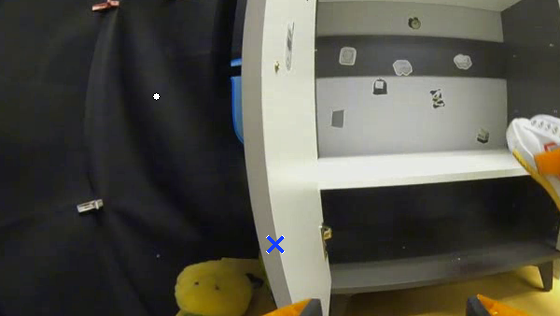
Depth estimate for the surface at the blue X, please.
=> 21.4 centimetres from the camera.
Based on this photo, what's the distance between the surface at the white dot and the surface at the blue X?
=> About 81.8 centimetres, straight-line.
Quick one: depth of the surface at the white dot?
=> Approximately 87.2 centimetres.
